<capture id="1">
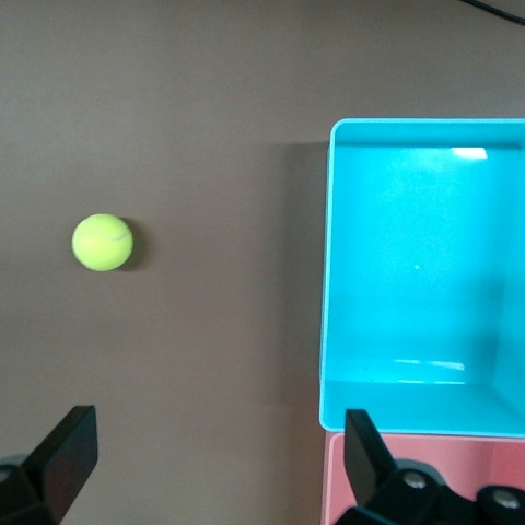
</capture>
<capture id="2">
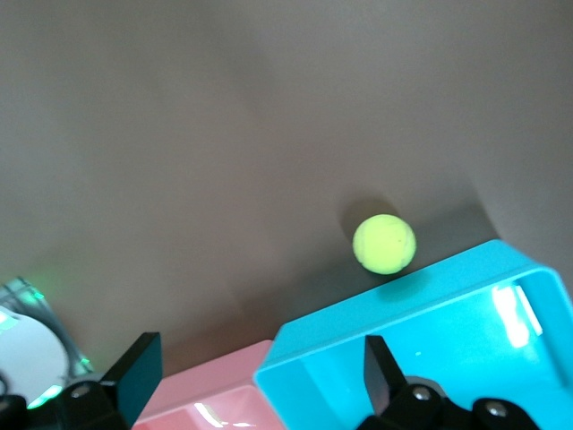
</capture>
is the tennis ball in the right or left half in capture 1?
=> Left
